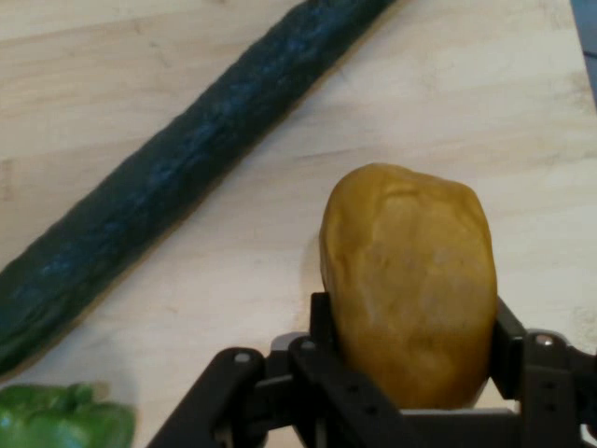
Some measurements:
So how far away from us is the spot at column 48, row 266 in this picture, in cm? 24.9 cm from the camera.
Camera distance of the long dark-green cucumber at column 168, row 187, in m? 0.264 m, roughly.
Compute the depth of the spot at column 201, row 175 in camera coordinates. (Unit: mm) That's 272 mm.
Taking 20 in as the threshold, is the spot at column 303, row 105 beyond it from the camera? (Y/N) N.
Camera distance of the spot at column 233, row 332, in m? Estimated at 0.278 m.
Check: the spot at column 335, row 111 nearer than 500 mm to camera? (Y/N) Y.
